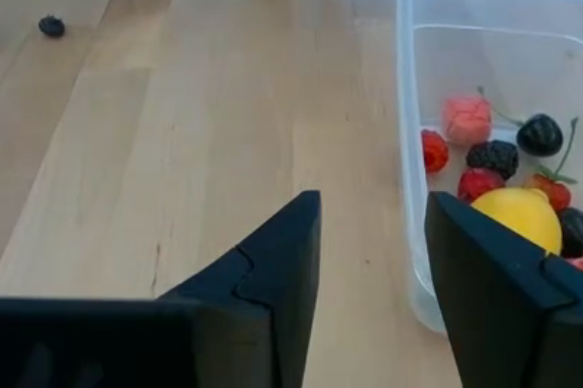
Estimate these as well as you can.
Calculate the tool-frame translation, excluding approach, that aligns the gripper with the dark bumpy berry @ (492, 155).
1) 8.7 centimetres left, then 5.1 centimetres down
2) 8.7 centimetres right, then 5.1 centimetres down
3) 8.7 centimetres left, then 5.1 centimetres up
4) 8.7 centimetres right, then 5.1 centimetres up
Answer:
2
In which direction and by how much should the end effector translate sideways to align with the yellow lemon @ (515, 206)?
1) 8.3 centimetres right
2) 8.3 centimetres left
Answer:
1
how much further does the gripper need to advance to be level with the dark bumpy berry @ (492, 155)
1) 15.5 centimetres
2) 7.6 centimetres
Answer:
1
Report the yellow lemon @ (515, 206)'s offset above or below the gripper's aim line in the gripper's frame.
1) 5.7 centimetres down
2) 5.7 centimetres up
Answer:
1
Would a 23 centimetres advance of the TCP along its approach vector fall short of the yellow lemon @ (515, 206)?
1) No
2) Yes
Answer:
1
